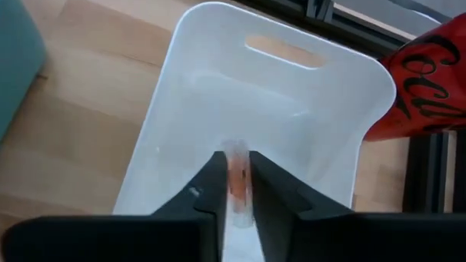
Query: Is the teal plastic tray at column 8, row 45 leftward or rightward of the gripper?
Result: Left.
Query: In the wrist camera image, does the gripper need to move up or down to point straight at the teal plastic tray?
Result: Up.
Query: Ignoring left-right and up-down, how far ahead of the fingers along the gripper's pointing direction is the teal plastic tray?
Result: 50 mm.
